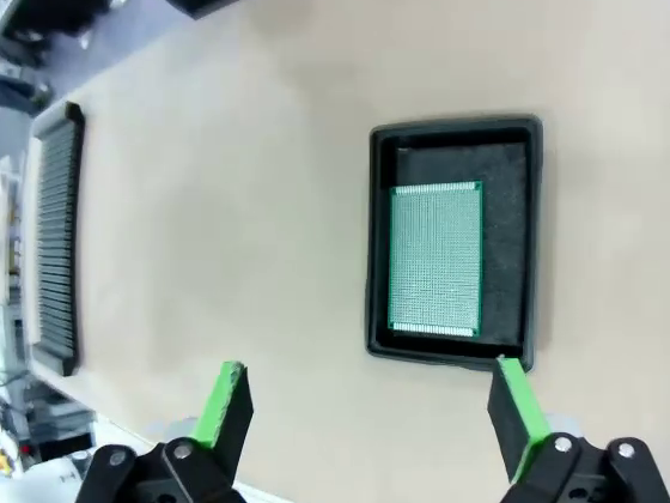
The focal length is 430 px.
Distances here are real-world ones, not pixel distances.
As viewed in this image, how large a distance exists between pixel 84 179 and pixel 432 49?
612 mm

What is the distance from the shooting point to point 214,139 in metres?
0.483

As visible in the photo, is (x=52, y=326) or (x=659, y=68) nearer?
(x=659, y=68)

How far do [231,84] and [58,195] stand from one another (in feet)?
1.461

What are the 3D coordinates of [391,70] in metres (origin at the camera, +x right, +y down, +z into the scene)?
(0.051, -0.166, 0.368)

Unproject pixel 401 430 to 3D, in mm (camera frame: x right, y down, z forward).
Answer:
(59, 164, 367)

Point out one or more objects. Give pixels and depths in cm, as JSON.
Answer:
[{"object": "PCB", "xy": [436, 259], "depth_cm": 34.0}, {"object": "shallow black rectangular tray", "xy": [384, 242], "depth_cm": 35.3}]

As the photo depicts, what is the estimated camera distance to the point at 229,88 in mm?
473

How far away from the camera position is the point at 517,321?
12.07 inches

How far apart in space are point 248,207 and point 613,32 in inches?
15.44

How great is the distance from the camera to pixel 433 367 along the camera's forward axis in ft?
1.154

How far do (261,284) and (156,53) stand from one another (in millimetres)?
395

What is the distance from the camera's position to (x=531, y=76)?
0.304 metres

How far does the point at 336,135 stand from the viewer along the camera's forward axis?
0.397 m

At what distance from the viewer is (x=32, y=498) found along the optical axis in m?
0.585

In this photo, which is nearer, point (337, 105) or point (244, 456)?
point (337, 105)

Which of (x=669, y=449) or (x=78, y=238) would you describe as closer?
(x=669, y=449)

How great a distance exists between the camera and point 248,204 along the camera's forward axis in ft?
1.492
